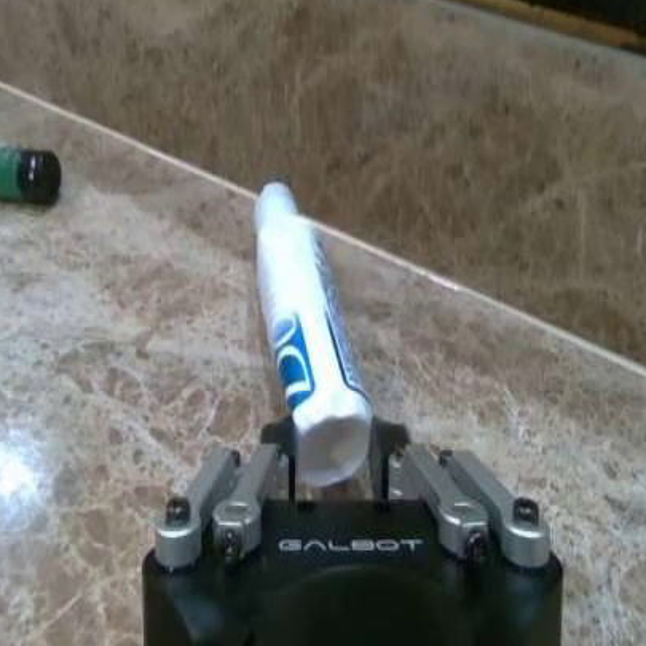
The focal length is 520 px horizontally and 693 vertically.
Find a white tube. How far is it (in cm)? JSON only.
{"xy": [318, 370], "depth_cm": 20.7}
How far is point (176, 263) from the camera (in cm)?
32.1
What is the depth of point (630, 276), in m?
0.275
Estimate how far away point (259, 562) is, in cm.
12.5
